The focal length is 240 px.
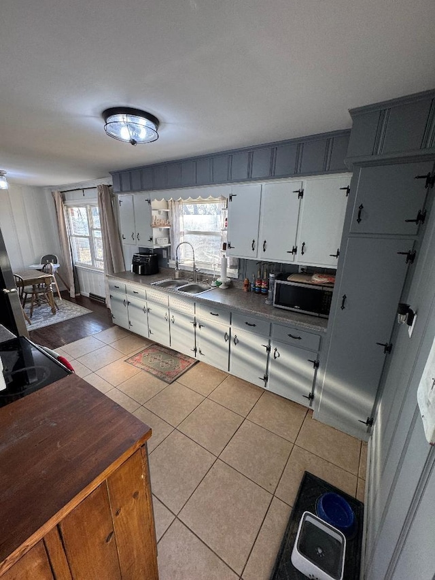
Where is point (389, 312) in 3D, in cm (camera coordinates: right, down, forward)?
(121, 16, 165)

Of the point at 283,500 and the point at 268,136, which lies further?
the point at 268,136

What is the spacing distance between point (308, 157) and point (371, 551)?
2.59m

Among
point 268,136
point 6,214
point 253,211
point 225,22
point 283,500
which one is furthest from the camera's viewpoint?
point 6,214

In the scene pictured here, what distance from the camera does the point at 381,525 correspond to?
1060 mm

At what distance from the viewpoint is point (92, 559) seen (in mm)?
770

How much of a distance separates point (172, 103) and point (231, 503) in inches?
101

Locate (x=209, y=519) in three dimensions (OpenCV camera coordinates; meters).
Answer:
(-0.05, 1.39, 1.42)

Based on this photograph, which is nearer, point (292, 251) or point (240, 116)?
point (240, 116)

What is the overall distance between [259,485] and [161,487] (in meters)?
0.67

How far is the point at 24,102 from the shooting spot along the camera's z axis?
146 cm

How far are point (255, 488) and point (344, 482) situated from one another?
626 mm

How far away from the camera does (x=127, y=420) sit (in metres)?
0.91

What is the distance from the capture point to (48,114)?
5.34 ft

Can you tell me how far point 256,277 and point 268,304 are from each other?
0.53 meters

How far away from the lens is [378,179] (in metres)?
1.55

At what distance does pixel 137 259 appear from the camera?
363cm

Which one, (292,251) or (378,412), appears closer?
(378,412)

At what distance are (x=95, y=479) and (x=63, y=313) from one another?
4.61m

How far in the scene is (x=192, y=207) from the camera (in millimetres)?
3266

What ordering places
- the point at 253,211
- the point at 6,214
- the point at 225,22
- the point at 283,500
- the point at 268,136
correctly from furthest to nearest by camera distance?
the point at 6,214, the point at 253,211, the point at 268,136, the point at 283,500, the point at 225,22

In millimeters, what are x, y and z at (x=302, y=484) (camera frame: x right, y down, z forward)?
(579, 1331, 1610)

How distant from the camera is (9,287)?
2227mm
